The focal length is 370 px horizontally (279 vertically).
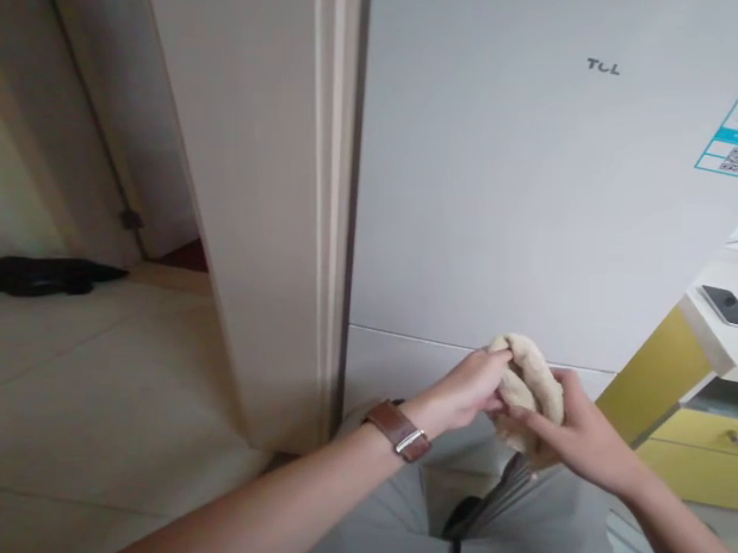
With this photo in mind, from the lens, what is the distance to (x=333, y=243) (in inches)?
24.62

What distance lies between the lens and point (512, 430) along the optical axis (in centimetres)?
35.0

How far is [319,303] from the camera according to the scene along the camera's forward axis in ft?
2.390

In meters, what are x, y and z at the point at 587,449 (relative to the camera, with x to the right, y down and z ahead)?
(0.178, 0.196, 0.285)

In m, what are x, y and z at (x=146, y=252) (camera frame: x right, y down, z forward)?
(-0.893, -0.157, 2.095)

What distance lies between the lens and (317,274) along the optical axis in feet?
2.207

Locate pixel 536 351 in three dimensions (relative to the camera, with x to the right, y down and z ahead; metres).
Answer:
(0.174, 0.109, 0.372)

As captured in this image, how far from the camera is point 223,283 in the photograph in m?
0.758

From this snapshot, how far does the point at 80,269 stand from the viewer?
2.134m

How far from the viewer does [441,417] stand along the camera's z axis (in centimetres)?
32.3

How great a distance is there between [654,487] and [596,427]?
67 mm

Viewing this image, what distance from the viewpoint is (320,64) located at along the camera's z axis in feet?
1.401

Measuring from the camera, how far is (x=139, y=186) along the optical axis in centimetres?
179.8
